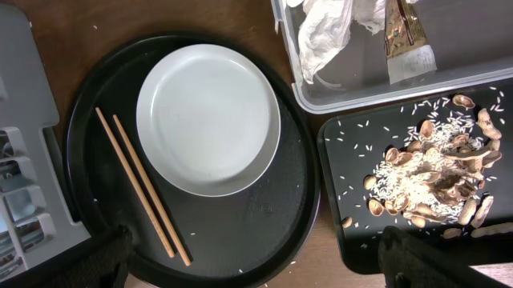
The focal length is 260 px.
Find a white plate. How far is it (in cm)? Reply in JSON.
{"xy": [209, 120], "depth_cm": 33.5}
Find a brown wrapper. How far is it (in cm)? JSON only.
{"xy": [405, 36], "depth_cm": 21.8}
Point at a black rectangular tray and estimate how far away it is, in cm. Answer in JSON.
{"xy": [340, 160], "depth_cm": 31.5}
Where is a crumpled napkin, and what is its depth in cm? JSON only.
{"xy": [325, 32], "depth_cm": 27.5}
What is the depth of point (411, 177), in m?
0.30
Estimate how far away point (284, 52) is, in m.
0.30
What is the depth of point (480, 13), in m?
0.26
